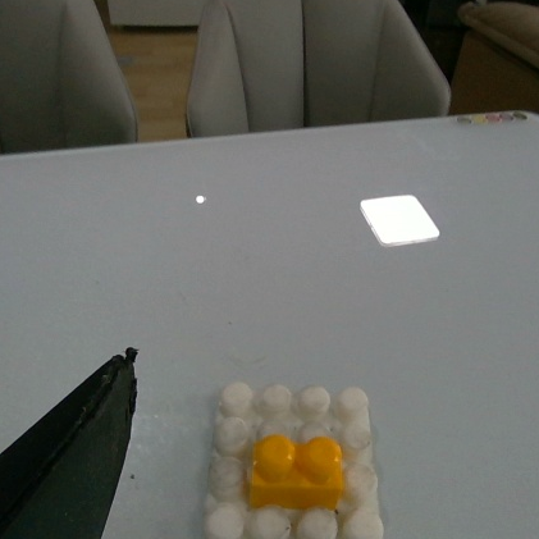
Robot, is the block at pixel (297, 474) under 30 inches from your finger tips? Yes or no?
yes
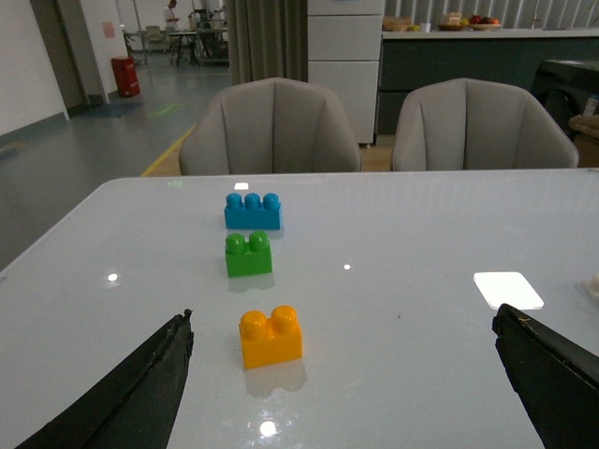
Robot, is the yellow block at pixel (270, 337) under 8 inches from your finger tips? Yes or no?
no
